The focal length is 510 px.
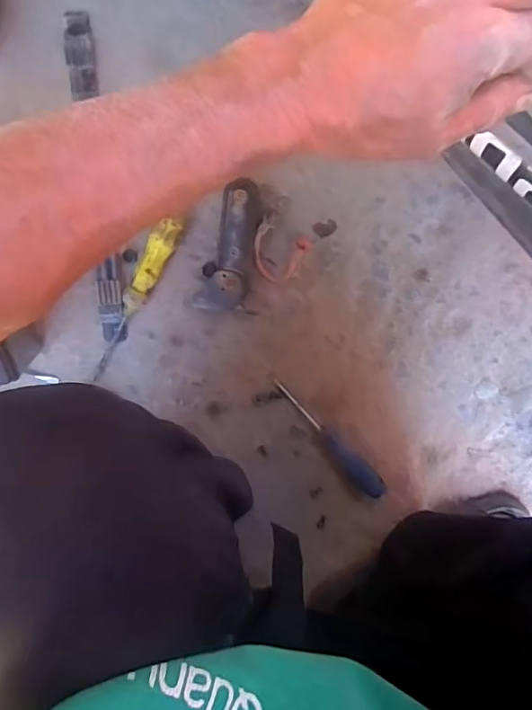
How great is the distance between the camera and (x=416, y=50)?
0.22 meters

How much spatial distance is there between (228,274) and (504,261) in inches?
12.24

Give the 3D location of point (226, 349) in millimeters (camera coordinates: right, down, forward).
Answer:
(-44, -7, 575)

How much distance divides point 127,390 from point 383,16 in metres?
0.45

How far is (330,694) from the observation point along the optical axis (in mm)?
253

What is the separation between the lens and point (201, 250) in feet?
1.84

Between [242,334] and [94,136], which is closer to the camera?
[94,136]

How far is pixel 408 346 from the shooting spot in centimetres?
58.0

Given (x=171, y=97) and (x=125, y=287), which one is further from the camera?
(x=125, y=287)

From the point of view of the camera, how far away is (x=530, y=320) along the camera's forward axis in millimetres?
578

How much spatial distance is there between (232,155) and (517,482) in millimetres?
555

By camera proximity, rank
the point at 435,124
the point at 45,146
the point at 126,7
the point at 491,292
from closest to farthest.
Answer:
the point at 45,146
the point at 435,124
the point at 126,7
the point at 491,292

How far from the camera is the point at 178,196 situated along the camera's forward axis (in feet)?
0.77

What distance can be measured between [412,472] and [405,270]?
0.24 metres

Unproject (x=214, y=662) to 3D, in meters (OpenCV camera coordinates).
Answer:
(-0.022, 0.131, 0.215)

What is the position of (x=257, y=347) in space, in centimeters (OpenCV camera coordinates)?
(-1.0, -0.9, 57.7)

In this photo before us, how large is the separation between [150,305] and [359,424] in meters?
0.28

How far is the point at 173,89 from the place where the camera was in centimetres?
22.7

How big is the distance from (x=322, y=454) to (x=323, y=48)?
443mm

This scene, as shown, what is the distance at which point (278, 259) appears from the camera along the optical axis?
0.56 m

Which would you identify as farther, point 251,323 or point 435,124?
point 251,323

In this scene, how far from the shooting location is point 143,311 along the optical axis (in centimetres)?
55.2

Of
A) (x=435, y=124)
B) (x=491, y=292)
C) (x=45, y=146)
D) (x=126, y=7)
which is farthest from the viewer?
(x=491, y=292)
